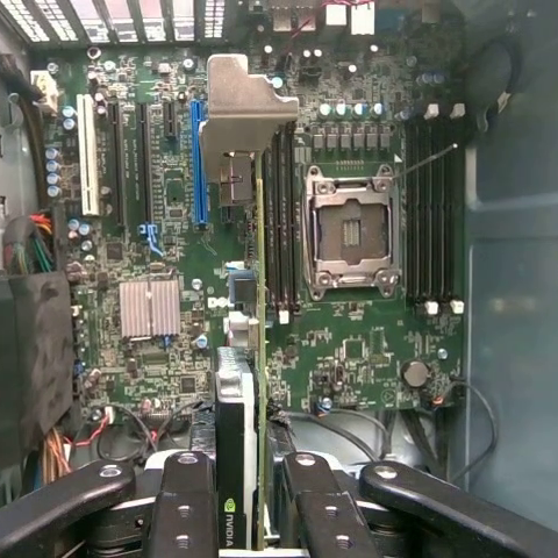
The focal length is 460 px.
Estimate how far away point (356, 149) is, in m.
0.349
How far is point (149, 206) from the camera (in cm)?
34.4
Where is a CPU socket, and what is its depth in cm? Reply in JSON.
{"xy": [350, 214], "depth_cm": 35.2}
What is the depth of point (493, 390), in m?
0.331
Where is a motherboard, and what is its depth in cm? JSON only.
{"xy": [350, 238], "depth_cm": 35.3}
